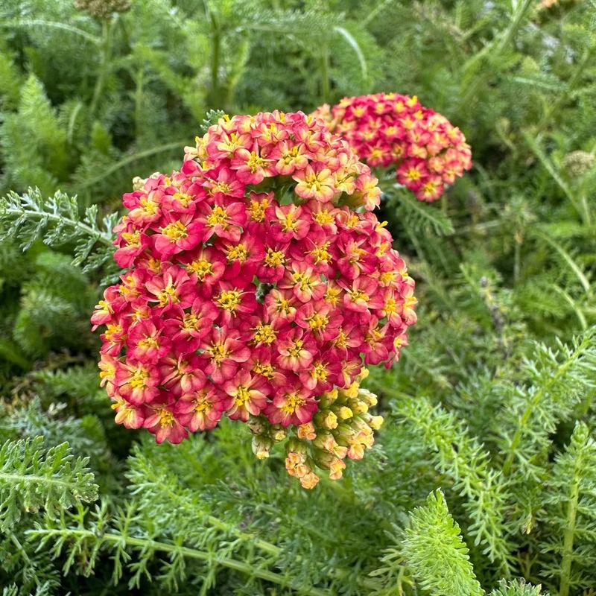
Along the camera's viewing axis, the cluster of yellow buds at (323,434) is 17.6 centimeters out.
The depth of pixel (308,335) is 16.9 centimeters.
The range from the camera to the flower head dome at (252,284) is 17.1 centimeters.
Depth comparison of pixel (21,352) and pixel (158,318): the farther is pixel (21,352).
Going straight from the flower head dome at (252,284) to the cluster of yellow buds at (323,434) covers 3.0 centimeters.
Judging by eye, pixel (203,210) is 17.0 centimeters from the camera.
